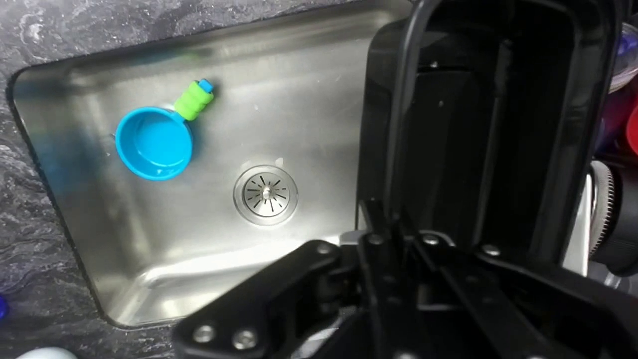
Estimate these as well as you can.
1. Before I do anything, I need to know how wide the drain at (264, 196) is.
approximately 4.5 in
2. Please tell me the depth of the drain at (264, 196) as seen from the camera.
approximately 26.0 in
